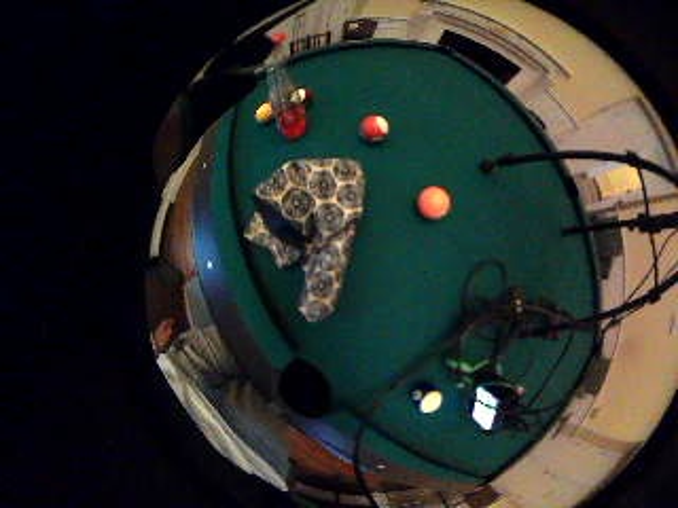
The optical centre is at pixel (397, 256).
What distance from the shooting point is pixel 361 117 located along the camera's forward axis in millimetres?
330

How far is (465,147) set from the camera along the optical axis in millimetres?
376

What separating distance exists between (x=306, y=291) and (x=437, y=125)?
489 millimetres

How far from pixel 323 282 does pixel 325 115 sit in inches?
16.13

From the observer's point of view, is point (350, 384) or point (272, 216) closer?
point (272, 216)

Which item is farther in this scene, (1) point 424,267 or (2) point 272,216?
(1) point 424,267

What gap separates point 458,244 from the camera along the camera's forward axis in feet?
1.028

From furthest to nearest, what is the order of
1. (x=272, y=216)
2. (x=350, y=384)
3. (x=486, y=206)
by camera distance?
(x=486, y=206)
(x=350, y=384)
(x=272, y=216)

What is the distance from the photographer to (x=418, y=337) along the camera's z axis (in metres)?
0.271

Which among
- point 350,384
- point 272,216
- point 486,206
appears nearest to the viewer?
point 272,216

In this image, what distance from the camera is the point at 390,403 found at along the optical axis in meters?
0.242

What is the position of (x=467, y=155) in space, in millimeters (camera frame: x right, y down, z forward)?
(177, -256, 370)

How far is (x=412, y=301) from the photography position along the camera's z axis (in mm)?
283

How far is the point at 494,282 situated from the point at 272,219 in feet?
1.298

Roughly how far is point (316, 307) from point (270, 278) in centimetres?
12.7

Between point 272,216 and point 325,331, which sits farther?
point 325,331

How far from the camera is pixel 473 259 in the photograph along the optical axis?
0.315 metres

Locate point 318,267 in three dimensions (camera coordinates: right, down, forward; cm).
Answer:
(-10.9, 1.6, 22.4)

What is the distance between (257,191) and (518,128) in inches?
33.65

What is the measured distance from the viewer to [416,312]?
28.0 centimetres

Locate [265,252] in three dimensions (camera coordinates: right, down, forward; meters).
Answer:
(-0.245, -0.006, 0.262)

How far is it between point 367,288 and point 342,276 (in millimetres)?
54

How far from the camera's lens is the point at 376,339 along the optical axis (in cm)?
26.3
